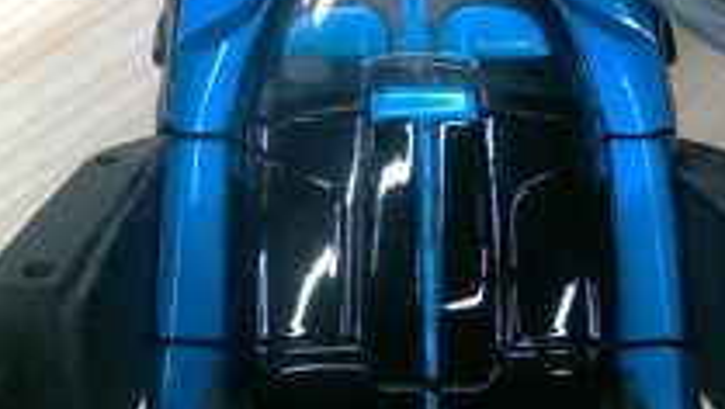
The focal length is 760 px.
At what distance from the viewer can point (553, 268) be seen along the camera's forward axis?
0.080m

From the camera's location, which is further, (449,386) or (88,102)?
(88,102)

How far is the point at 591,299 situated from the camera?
80 millimetres

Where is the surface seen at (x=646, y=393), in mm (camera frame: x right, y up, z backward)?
(29, -19, -80)

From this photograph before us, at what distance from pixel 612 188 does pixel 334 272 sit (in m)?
0.031

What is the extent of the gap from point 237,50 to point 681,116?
4.88 inches

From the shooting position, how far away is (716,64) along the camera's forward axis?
17.8 centimetres

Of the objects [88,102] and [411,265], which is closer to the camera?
[411,265]

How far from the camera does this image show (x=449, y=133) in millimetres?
79

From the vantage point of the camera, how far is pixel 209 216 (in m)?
0.083

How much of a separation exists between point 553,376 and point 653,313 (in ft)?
0.043

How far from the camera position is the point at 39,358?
6.3 centimetres

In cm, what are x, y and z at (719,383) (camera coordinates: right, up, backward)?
(3.7, -1.8, -8.0)

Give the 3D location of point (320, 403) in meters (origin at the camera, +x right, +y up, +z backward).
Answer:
(-0.004, -0.020, -0.078)

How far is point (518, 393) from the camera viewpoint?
79mm

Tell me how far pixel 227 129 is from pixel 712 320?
0.180ft

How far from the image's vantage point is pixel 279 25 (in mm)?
86

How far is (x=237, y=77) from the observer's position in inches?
3.32

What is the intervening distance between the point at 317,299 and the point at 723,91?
135mm

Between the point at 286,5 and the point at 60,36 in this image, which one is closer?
the point at 286,5

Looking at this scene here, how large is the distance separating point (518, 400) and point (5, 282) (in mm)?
50
